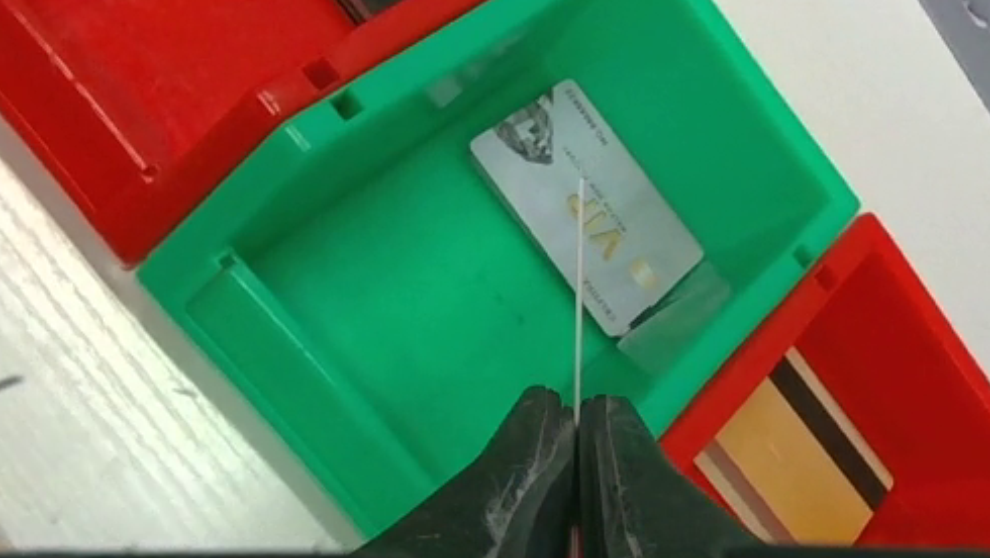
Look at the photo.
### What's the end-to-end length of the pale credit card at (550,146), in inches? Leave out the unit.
3.4

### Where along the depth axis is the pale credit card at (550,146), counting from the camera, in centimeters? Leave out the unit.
31.6

